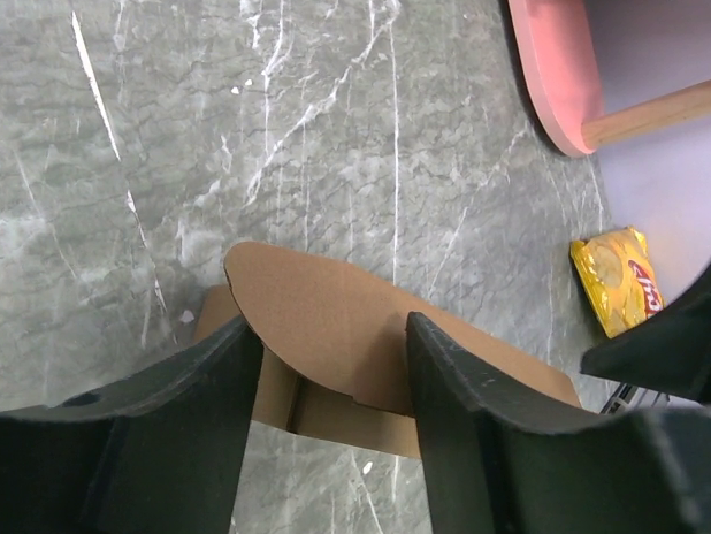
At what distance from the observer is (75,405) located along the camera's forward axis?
7.1cm

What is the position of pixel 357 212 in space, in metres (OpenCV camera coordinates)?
(0.001, -0.035, 0.288)

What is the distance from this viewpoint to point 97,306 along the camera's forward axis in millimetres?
182

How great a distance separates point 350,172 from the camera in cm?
28.7

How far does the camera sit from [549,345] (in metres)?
0.440

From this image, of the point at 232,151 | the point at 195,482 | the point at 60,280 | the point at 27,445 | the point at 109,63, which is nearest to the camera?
the point at 27,445

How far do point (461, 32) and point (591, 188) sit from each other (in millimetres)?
287

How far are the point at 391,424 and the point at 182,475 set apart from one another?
117mm

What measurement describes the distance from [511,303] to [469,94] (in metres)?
0.188

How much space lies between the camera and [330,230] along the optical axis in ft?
0.888

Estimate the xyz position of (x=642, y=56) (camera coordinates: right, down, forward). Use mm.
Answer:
(368, -269, 574)

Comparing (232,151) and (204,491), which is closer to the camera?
(204,491)

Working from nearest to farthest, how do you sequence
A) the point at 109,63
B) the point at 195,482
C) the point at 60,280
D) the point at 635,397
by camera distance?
the point at 195,482 → the point at 60,280 → the point at 109,63 → the point at 635,397

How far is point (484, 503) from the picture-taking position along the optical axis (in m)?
0.066

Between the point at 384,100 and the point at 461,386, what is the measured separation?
27.2cm

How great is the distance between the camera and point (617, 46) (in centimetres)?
58.7

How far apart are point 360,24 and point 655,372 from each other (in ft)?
0.966

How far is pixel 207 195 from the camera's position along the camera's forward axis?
0.220m

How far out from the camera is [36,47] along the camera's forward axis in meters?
0.178

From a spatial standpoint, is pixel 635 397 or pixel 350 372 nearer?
pixel 350 372

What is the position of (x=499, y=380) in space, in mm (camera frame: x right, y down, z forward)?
(29, 22, 89)

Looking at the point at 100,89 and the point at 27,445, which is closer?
the point at 27,445

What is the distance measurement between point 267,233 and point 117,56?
0.105 meters
